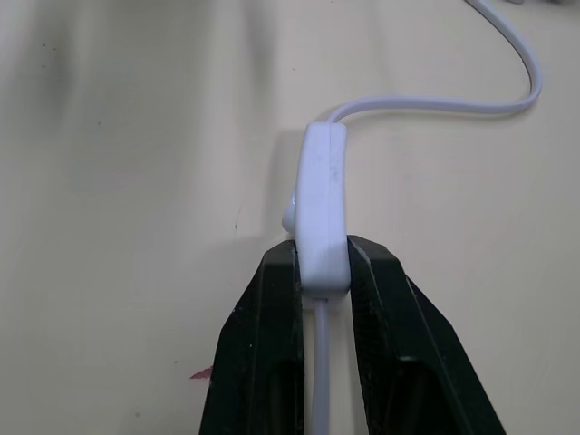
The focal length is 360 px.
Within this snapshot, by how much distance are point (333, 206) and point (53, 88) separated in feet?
0.402

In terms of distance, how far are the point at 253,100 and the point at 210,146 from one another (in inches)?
1.21

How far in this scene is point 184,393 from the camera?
9.8 cm

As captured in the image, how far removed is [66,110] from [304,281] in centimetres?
11.6

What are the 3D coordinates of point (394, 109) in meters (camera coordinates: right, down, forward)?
(0.049, -0.048, 0.159)

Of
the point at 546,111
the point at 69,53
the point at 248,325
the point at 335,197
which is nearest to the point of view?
the point at 248,325

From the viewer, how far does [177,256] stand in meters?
0.116

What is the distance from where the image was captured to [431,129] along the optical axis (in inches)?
6.19

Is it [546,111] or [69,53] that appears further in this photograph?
[546,111]

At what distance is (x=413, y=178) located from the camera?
0.143 m

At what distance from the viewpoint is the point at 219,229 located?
0.403 feet

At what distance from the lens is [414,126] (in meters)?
0.156

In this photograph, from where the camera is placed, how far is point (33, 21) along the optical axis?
15.0 cm

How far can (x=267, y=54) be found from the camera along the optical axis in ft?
0.542

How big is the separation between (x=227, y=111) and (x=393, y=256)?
9.9 cm

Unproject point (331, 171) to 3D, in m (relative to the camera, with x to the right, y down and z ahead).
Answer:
(0.013, -0.013, 0.100)

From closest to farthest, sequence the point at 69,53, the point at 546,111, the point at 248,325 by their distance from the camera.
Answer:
1. the point at 248,325
2. the point at 69,53
3. the point at 546,111

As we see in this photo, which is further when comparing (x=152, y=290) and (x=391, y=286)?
(x=152, y=290)

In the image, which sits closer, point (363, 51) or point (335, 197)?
point (335, 197)

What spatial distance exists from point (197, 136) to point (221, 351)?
96 millimetres

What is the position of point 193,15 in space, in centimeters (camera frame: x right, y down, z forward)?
(-4.4, -9.6, 16.9)

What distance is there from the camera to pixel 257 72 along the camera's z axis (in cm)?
16.0
